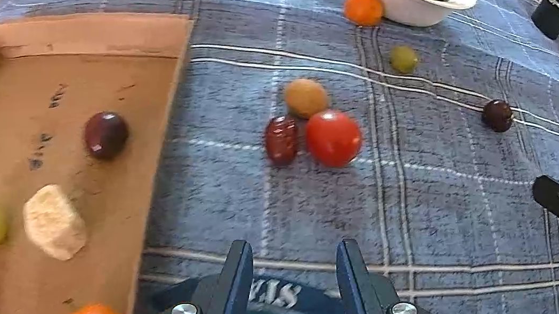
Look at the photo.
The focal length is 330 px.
Once the picture is rotated 180 degrees, which would have the larger top-origin y pixel value, the orange fruit at (364, 8) or the tan round fruit at (305, 97)?
the orange fruit
Discarding the one that sits lower in the picture, which of the tan round fruit at (305, 97) or the orange fruit at (364, 8) is kept?
the orange fruit
